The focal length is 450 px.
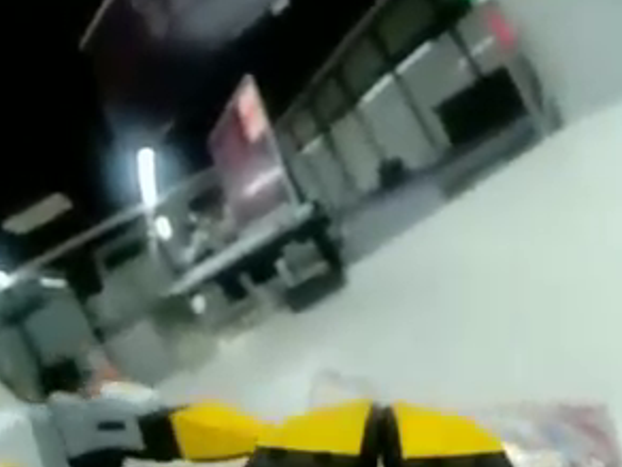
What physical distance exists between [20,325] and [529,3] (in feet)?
19.781

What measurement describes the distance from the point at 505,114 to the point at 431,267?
9.593 feet

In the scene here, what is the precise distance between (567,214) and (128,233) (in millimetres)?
5448

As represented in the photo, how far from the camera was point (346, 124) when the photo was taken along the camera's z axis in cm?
544.0

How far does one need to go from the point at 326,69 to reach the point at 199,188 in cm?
215.7

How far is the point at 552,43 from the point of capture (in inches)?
95.93

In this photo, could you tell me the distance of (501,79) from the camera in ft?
9.584

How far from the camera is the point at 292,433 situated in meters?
0.094

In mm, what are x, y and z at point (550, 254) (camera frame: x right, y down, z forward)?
(203, 21, 348)

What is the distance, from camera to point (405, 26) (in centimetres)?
420.1

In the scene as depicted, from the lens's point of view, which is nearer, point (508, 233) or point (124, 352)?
point (508, 233)

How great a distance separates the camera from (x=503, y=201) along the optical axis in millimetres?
654

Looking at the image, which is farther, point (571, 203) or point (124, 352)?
point (124, 352)

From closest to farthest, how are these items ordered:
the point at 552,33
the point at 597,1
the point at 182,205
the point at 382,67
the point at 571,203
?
the point at 571,203
the point at 597,1
the point at 552,33
the point at 382,67
the point at 182,205

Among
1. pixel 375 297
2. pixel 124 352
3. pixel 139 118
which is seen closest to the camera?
pixel 375 297

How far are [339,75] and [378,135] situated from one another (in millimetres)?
877

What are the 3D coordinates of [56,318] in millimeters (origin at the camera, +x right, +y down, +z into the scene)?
(-3026, 1040, 4675)

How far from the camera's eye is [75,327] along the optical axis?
184.87 inches

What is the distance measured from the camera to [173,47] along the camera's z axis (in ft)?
2.595

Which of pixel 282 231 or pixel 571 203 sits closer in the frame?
pixel 571 203

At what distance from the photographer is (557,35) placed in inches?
94.00

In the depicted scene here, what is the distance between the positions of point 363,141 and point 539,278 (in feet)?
16.930

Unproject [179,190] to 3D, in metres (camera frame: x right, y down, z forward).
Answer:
(-1.619, -0.500, 5.386)
